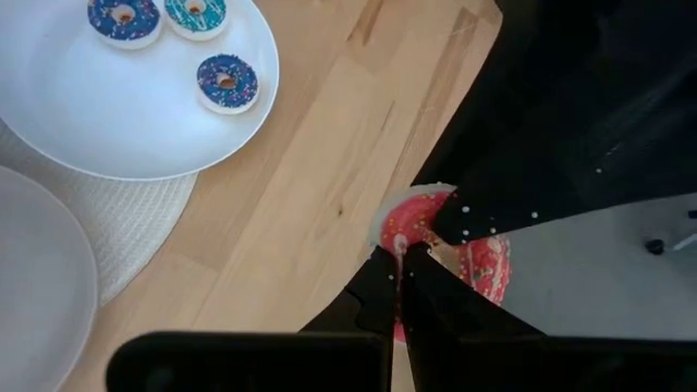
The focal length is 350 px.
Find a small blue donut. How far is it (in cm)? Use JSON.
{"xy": [233, 97], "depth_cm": 27.5}
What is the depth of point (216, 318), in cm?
25.9
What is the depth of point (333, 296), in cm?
28.7
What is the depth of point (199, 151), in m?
0.273
